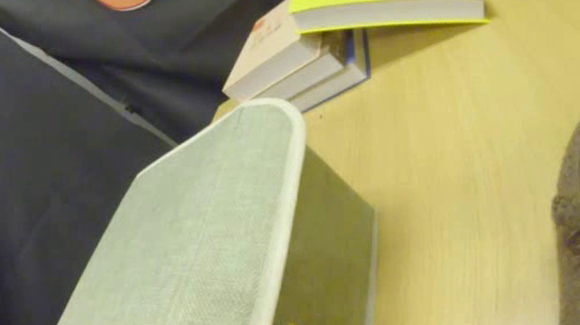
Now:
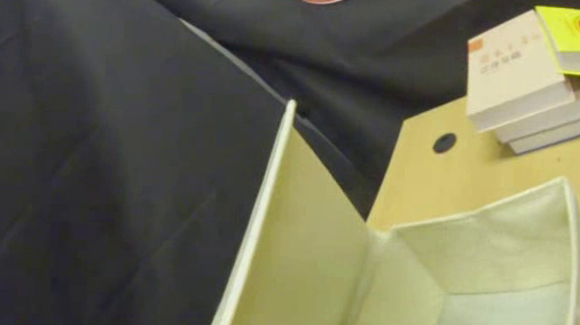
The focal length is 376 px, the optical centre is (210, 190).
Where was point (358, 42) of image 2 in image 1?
[165, 40]
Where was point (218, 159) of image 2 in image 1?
[55, 162]
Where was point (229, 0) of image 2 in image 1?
[55, 17]
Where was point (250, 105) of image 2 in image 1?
[85, 112]
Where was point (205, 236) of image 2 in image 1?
[53, 233]
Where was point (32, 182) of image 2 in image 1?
out of view
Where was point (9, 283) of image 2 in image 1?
out of view
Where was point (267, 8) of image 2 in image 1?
[86, 20]
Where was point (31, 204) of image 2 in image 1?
out of view
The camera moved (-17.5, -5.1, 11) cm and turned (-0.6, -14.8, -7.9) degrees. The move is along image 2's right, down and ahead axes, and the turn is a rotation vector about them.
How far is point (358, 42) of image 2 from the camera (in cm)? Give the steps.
Match in image 1: (165, 40)
Lens distortion: too large to triangulate
Depth ≈ 79.8 cm
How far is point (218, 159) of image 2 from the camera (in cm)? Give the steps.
Match in image 1: (55, 162)
Lens distortion: too large to triangulate
Depth ≈ 97.1 cm
